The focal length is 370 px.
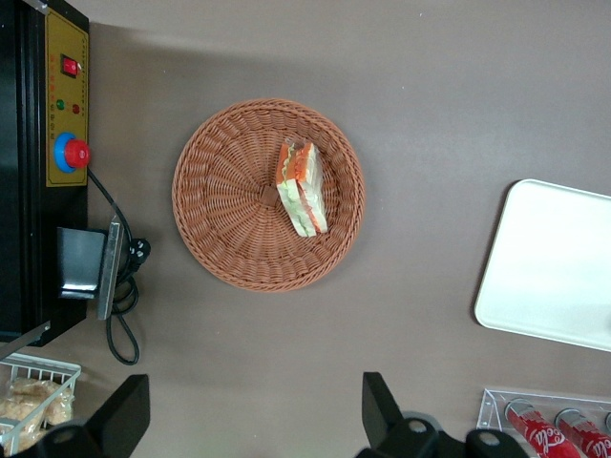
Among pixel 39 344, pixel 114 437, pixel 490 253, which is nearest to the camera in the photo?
pixel 114 437

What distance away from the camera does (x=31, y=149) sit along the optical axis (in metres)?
0.475

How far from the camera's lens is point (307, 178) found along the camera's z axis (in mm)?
481

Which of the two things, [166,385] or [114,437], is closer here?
[114,437]

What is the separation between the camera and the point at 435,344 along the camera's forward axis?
65.6 centimetres

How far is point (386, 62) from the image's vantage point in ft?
1.919

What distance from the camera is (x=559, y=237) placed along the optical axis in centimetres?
62.7

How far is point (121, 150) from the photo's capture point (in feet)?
1.961

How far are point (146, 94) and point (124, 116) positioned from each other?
0.050m

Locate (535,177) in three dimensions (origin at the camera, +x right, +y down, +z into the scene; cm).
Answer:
(37.9, -9.3, 61.5)

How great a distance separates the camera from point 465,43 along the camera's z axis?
582 mm

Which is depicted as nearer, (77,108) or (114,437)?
(114,437)

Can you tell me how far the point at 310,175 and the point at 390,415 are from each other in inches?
16.06

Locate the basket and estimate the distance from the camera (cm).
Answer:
(270, 195), 59.7 cm

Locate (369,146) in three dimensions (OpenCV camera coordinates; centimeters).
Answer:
(10.1, -14.3, 60.4)

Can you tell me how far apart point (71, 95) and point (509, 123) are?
67.5cm

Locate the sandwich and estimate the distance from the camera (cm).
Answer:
(301, 186), 48.8 cm

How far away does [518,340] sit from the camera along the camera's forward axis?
65.7 cm

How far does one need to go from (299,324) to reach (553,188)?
48.7 cm
